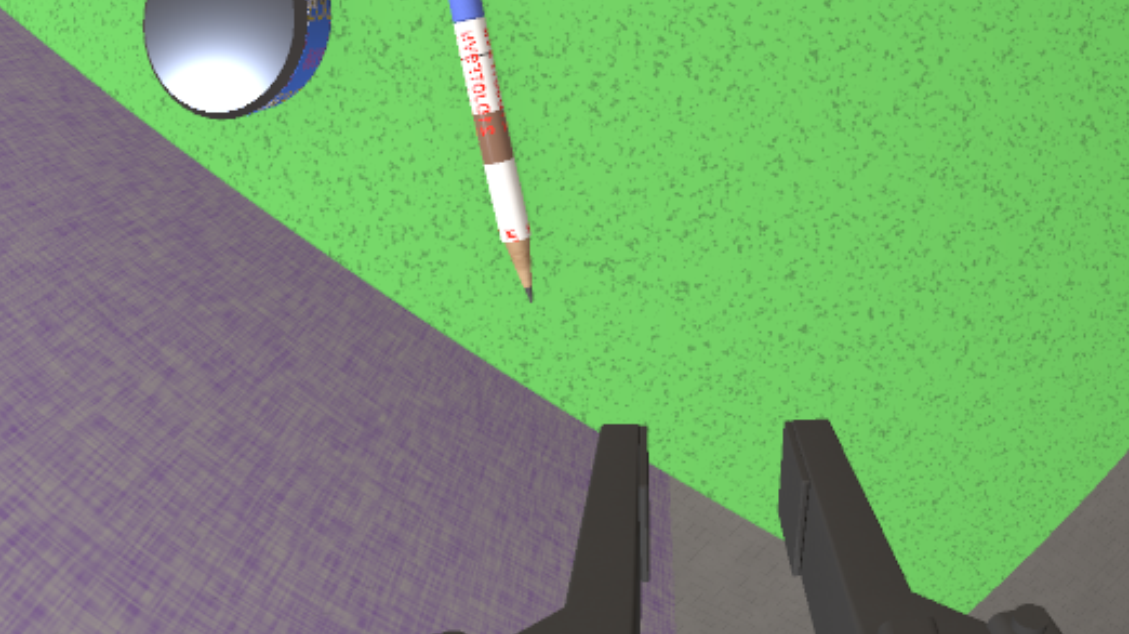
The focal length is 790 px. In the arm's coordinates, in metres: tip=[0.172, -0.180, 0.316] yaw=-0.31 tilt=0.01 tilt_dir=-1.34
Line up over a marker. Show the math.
Marker: pixel (492, 126)
Going straight down, the gripper lands at: (674, 186)
Offset right in the picture ≈ -0.077 m
Offset up in the picture ≈ 0.030 m
Picture right, in the arm's axes = (cos(yaw), sin(yaw)) = (cos(-0.31), sin(-0.31)) = (0.952, -0.305)
Picture up, in the arm's axes = (-sin(yaw), cos(yaw)) = (0.305, 0.952)
Move = offset right × picture right + offset up × picture up = -0.077 × (0.952, -0.305) + 0.030 × (0.305, 0.952) = (-0.064, 0.052) m
New position = tip + move = (0.172, -0.180) + (-0.064, 0.052) = (0.108, -0.128) m
Length of the move = √((-0.064)² + 0.052²) = 0.082 m
Lined up to begin with (within 0.02 m)? 0.082 ≥ 0.02, so no
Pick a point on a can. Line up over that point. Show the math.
Can: pixel (236, 20)
Going straight down, the gripper lands at: (674, 186)
Offset right in the picture ≈ -0.181 m
Offset up in the picture ≈ 0.085 m
Picture right, in the arm's axes = (cos(yaw), sin(yaw)) = (cos(-0.31), sin(-0.31)) = (0.952, -0.305)
Picture up, in the arm's axes = (-sin(yaw), cos(yaw)) = (0.305, 0.952)
Move = offset right × picture right + offset up × picture up = -0.181 × (0.952, -0.305) + 0.085 × (0.305, 0.952) = (-0.146, 0.136) m
New position = tip + move = (0.172, -0.180) + (-0.146, 0.136) = (0.026, -0.044) m
Length of the move = √((-0.146)² + 0.136²) = 0.200 m
Lined up to begin with (within 0.02 m)? 0.200 ≥ 0.02, so no
